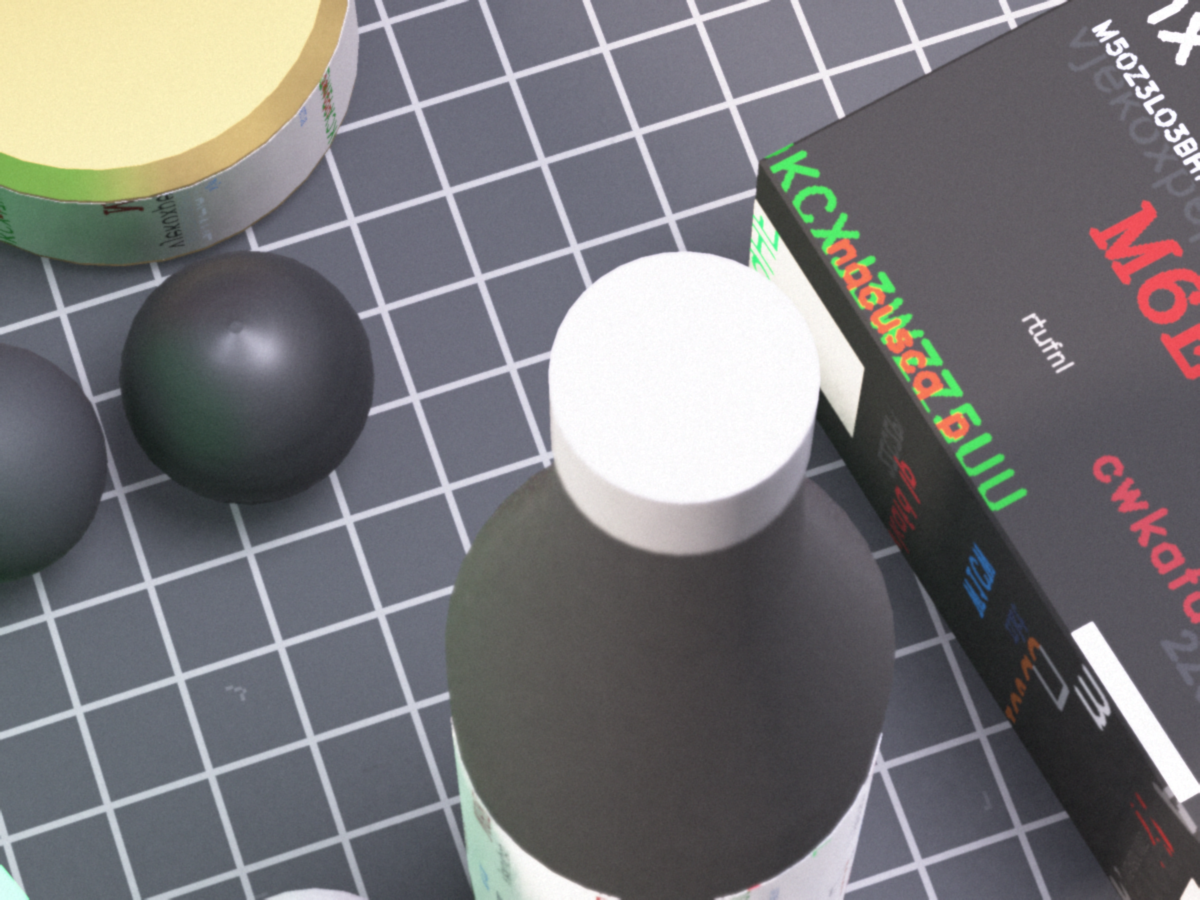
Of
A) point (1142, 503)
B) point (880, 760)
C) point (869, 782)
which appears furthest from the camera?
point (880, 760)

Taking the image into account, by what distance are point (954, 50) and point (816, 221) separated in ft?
0.301

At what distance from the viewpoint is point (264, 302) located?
64.6cm

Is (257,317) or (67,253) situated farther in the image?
(67,253)

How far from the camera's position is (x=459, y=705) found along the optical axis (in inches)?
20.41

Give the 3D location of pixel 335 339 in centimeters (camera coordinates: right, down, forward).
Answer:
(-4.4, -1.8, 65.0)

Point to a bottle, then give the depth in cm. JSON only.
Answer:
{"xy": [670, 616], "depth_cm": 46.7}

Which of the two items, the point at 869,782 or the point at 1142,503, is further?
the point at 1142,503

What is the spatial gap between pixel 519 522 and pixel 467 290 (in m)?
0.193

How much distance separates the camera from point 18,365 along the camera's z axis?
0.649 meters

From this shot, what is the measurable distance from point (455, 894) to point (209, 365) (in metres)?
0.097

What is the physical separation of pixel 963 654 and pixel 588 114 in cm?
12.0

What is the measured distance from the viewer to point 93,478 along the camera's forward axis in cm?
65.2

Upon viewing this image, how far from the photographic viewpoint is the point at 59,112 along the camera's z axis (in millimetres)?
666

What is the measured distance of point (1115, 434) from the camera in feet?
2.023

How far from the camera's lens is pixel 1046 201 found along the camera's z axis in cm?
63.1

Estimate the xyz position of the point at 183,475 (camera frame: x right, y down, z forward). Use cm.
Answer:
(-6.9, 0.4, 65.4)

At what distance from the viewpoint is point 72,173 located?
66.2 centimetres
